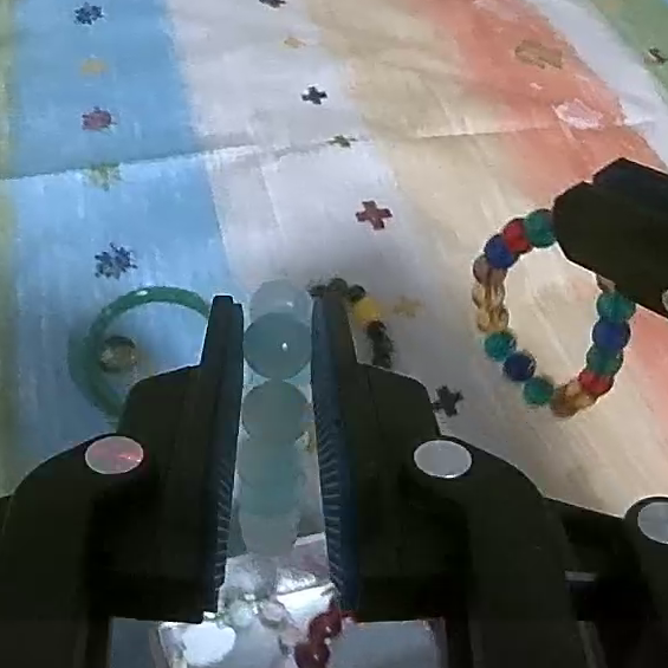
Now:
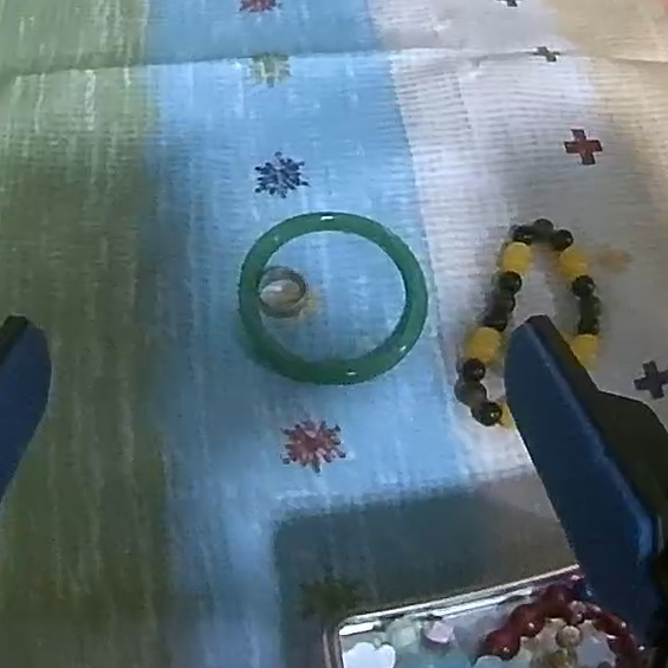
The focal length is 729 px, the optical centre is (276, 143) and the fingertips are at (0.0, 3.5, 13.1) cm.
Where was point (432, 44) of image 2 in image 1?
[242, 143]
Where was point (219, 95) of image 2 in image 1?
[64, 201]
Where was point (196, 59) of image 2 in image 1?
[46, 172]
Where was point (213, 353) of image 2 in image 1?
[65, 406]
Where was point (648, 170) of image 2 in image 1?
[438, 230]
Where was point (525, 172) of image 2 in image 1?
[322, 240]
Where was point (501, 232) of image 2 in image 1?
[301, 291]
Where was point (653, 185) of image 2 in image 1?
[442, 241]
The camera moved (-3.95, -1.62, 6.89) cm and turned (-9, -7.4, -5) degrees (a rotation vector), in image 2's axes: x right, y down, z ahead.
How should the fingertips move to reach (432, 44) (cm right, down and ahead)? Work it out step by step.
In image 1: (242, 143)
Lens distortion: small
Corrected for the turn = (242, 143) rotated by (9, 7.4, 5) degrees = (342, 29)
Disparity in x = 342 - 432 = -90 px
Pixels from centre = 342 - 276 = 66 px
Depth = (focal length * move right - pixels from centre * move ahead) / disparity = (729 * (-3.95) - 66 * 6.89) / (-90) = (-2879.55 - 454.74) / (-90) = -3334.29 / (-90) = 37.0 cm
Right of the camera ~ 8.1 cm
Down from the camera ~ -5.2 cm
Offset = (right, down, depth) - fingertips = (8.1, -5.2, 37.0) - (0.0, 3.5, 13.1) = (8.1, -8.7, 23.9) cm
Would the fingertips close on that exact spot? no
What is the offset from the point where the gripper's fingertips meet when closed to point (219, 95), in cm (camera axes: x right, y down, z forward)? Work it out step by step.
In image 1: (64, 201)
Lens distortion: too large to triangulate
Depth ~ 33.7 cm
Right of the camera = (x - centre x) * depth / focal length = (219 - 276) * 33.7 / 729 = -2.6 cm
Down from the camera = (y - centre y) * depth / focal length = (95 - 143) * 33.7 / 729 = -2.2 cm
Offset = (right, down, depth) - fingertips = (-2.6, -2.2, 33.7) - (0.0, 3.5, 13.1) = (-2.6, -5.7, 20.6) cm
Would the fingertips close on that exact spot? no
